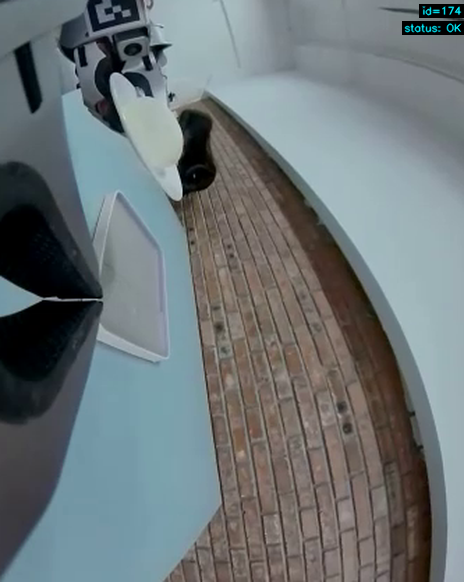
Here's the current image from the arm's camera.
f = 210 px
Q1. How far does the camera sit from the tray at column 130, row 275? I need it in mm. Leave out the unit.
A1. 383

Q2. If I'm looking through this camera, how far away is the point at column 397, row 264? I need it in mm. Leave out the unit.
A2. 697

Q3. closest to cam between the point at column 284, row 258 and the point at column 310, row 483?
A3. point at column 310, row 483

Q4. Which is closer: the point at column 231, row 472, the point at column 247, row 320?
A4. point at column 231, row 472

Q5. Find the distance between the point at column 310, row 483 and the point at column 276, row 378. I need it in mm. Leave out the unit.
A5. 365

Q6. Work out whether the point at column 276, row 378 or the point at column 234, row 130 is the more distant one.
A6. point at column 234, row 130

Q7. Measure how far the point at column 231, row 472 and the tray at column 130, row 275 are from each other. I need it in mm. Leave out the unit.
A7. 675

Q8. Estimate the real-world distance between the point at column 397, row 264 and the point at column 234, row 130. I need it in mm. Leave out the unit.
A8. 1924

